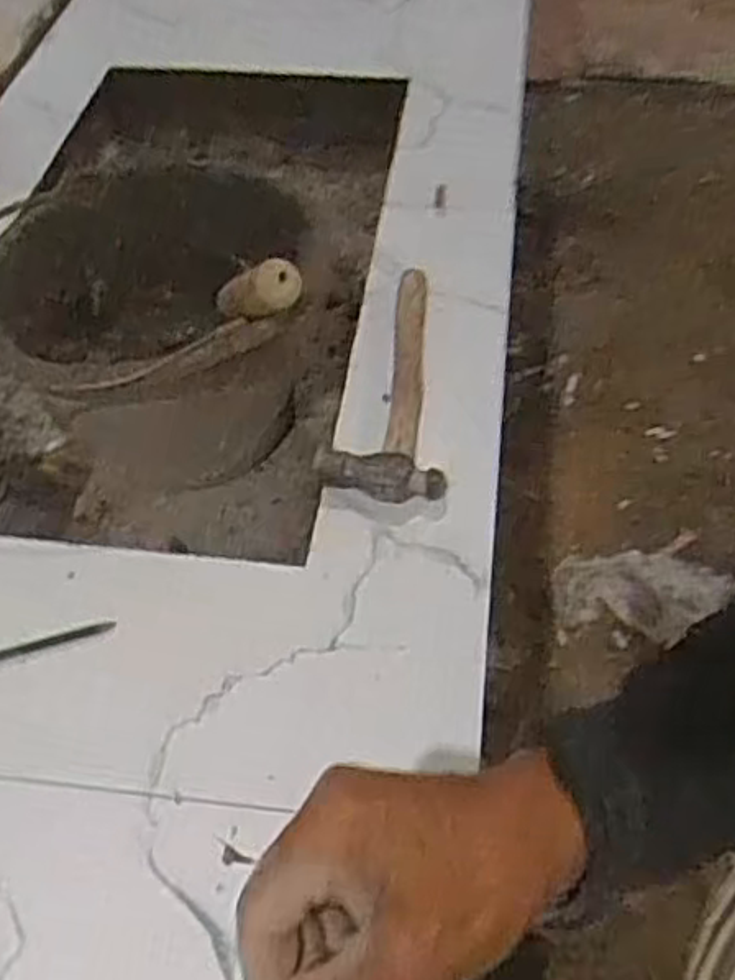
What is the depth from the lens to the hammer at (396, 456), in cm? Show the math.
Edges: (406, 269), (430, 501)
Real size across the line of sight ~ 19.1 cm
Apparent size = sqrt((430 - 406)**2 + (501 - 269)**2) = 233 px
Focal length ~ 970 px
Depth = focal length * real size / apparent size = 970 * 19.1 / 233 = 79.5 cm
